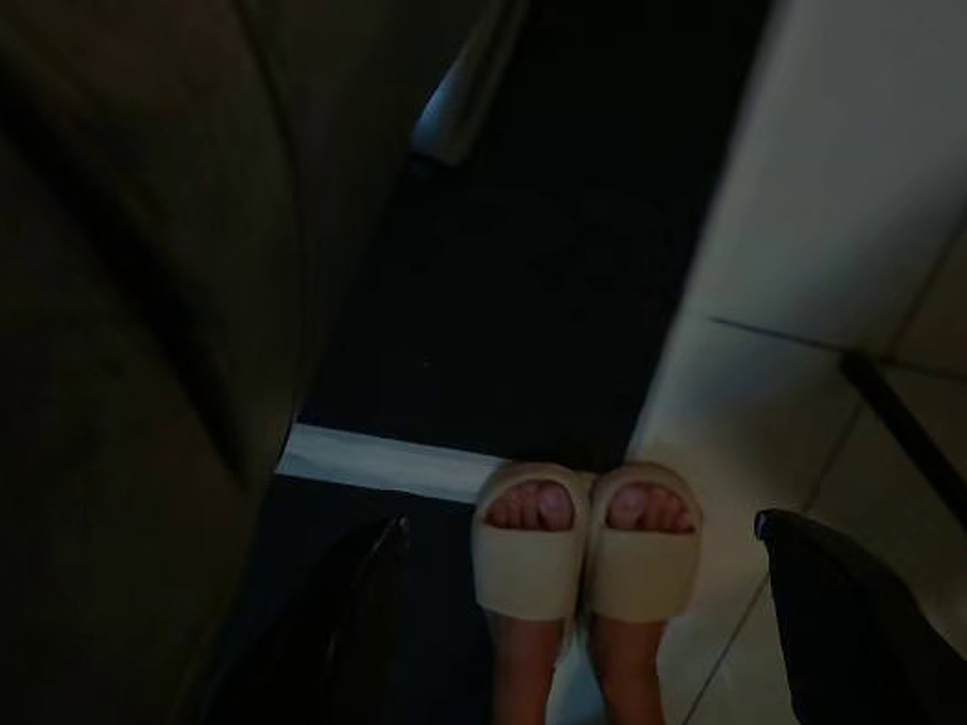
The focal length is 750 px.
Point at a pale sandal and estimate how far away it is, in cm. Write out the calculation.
Position in the image: (639, 577)
Opposite edges: (636, 620), (652, 465)
Apparent size = √((652 - 636)² + (620 - 465)²) = 156 px
Real size ≈ 13.4 cm
Depth = focal length · real size / apparent size = 750 · 13.4 / 156 = 64.4 cm
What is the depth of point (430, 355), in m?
0.570
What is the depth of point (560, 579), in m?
0.619
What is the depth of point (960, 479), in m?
0.496
